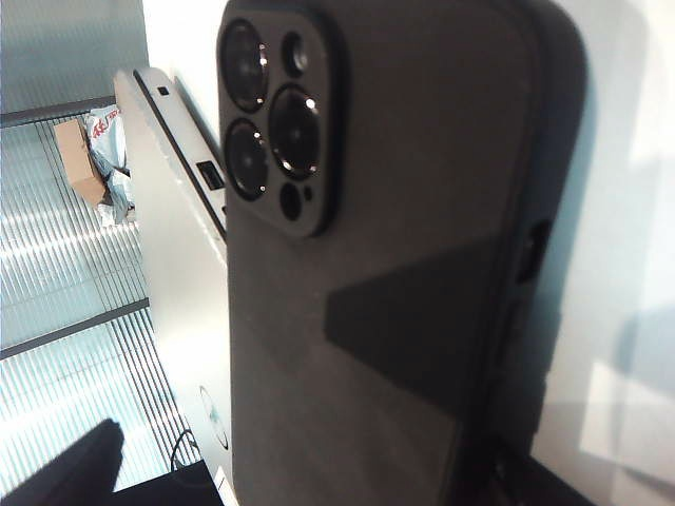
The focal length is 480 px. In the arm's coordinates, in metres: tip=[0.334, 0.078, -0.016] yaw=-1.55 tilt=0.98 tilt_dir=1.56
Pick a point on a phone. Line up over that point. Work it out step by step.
Phone: at (399, 134)
Spot straight below the gripper: (356, 408)
Offset right in the image ≈ 0.003 m
Offset up in the image ≈ 0.059 m
Image right, in the arm's axes = (cos(yaw), sin(yaw)) = (cos(-1.55), sin(-1.55)) = (0.021, -1.000)
Image up, in the arm's axes = (-sin(yaw), cos(yaw)) = (1.000, 0.021)
Move = offset right × image right + offset up × image up = 0.003 × (0.021, -1.000) + 0.059 × (1.000, 0.021) = (0.059, -0.002) m
New position = tip + move = (0.334, 0.078) + (0.059, -0.002) = (0.393, 0.076) m
Distance to move = √(0.059² + (-0.002)²) = 0.059 m
Lined up before the move (within 0.02 m)? 0.059 ≥ 0.02, so no
